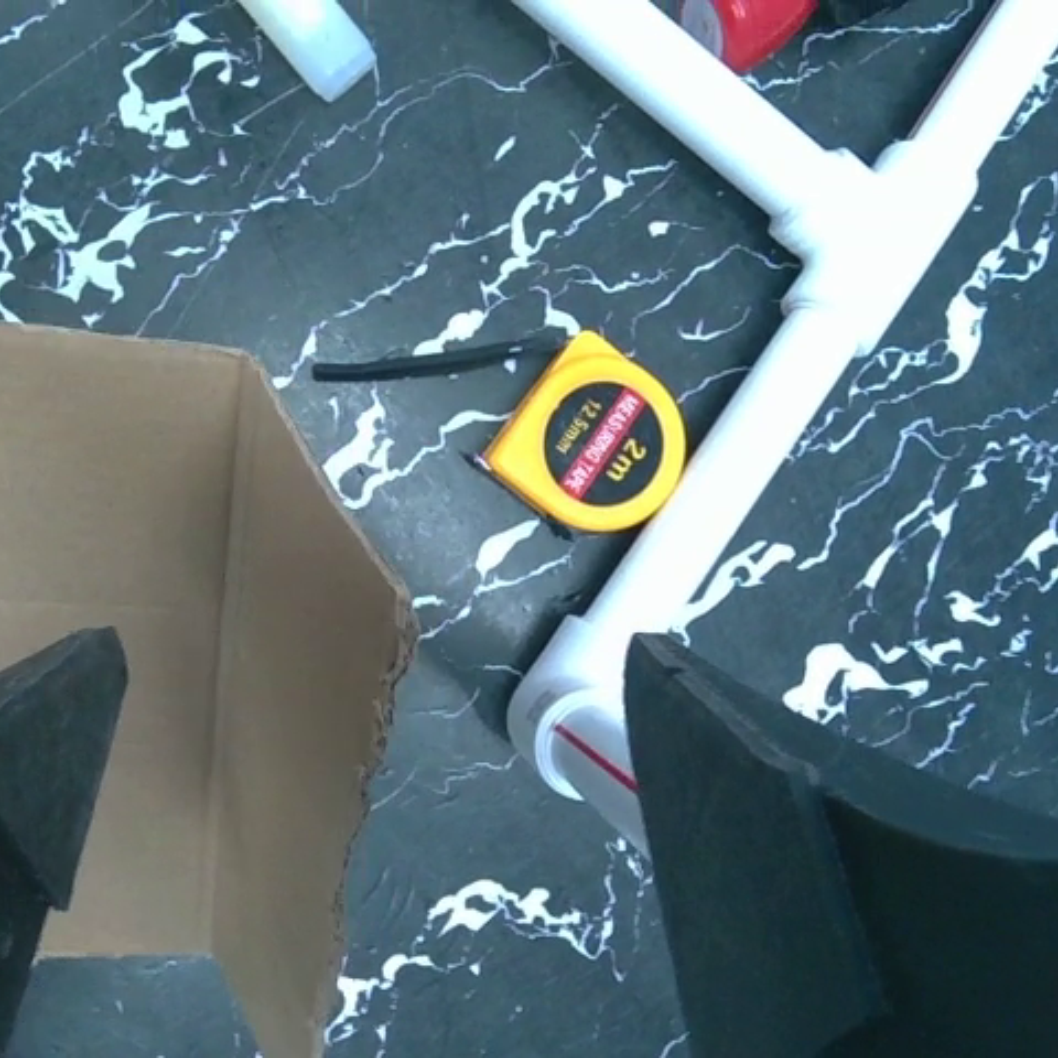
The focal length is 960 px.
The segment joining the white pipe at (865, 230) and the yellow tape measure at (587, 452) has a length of 4.6 inches.
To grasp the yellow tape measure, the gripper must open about 2.3 inches.
